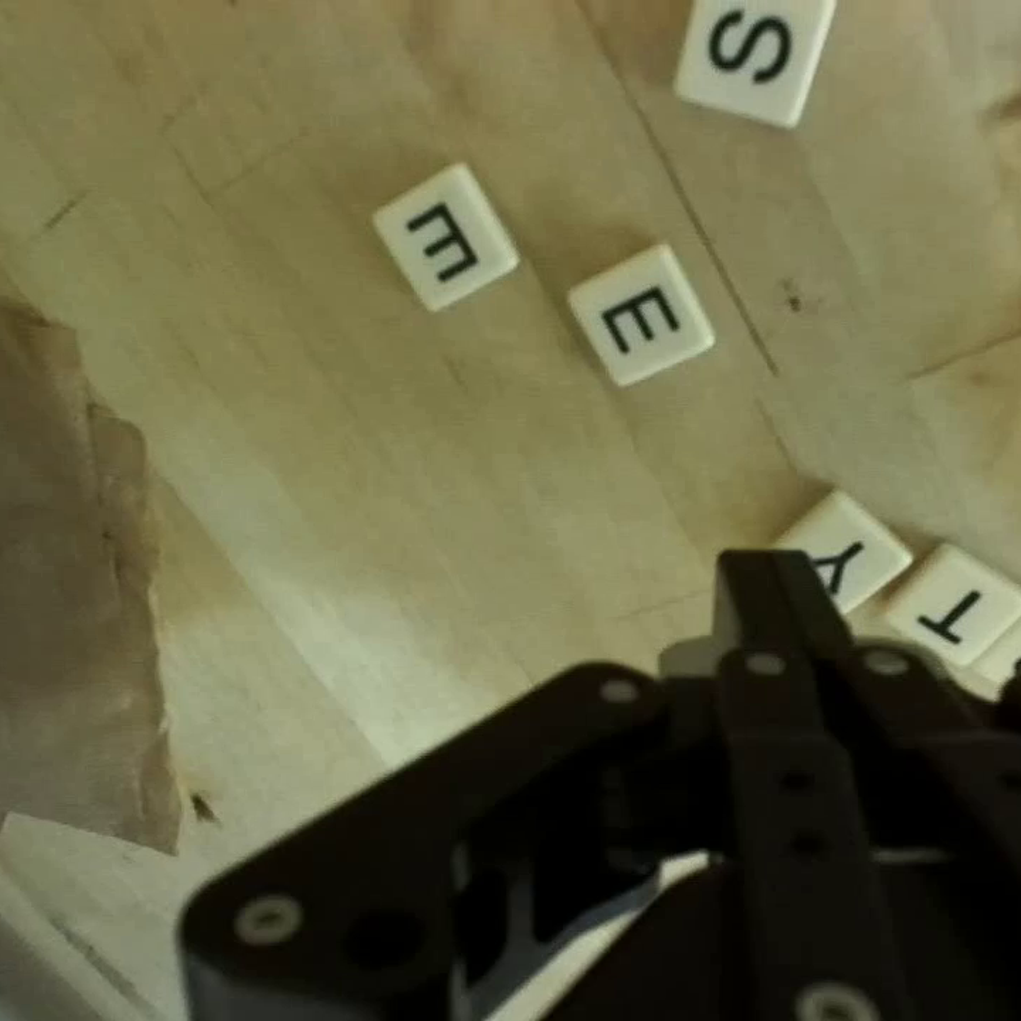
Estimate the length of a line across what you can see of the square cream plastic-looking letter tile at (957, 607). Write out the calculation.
Actual span ≈ 1.9 cm
Opposite edges: (910, 577), (1000, 634)
Span in pixels = √((1000 − 910)² + (634 − 577)²) = 107 px
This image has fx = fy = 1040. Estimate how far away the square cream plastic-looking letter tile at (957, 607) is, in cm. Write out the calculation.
Depth = focal length × actual span ÷ span in pixels = 1040 × 1.9 ÷ 107 = 18.5 cm
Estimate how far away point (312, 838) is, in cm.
9.5
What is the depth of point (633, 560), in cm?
20.0
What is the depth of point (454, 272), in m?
0.173
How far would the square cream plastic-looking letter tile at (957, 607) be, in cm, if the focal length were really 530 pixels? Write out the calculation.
Depth = focal length × actual span ÷ span in pixels = 530 × 1.9 ÷ 107 = 9.4 cm
